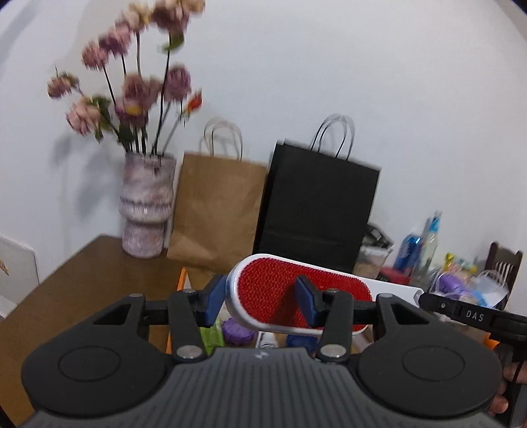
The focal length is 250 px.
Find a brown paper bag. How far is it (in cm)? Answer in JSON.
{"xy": [218, 197], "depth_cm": 56.8}
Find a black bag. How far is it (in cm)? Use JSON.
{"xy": [317, 200], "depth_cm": 54.7}
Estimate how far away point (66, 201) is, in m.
0.577
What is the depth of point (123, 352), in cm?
5.3
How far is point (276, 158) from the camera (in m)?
0.534
